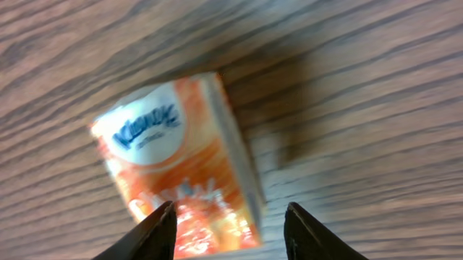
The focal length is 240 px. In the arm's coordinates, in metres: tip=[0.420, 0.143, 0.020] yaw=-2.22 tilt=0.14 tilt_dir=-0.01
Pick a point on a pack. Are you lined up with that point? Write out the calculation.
Pack: at (181, 162)
Spot straight below the gripper: (228, 215)
Error right in the picture: about -0.018 m
Error up in the picture: about 0.022 m
Picture right, in the arm's axes = (cos(yaw), sin(yaw)) = (cos(-2.22), sin(-2.22)) = (-0.605, -0.797)
Picture up, in the arm's axes = (-sin(yaw), cos(yaw)) = (0.797, -0.605)
Move = error right * picture right + error up * picture up = -0.018 * (-0.605, -0.797) + 0.022 * (0.797, -0.605) = (0.028, 0.001) m
Target = tip + move = (0.420, 0.143) + (0.028, 0.001) = (0.448, 0.144) m
Length of the move = sqrt(0.028^2 + 0.001^2) = 0.028 m
Lined up (within 0.02 m)? 0.028 >= 0.02, so no
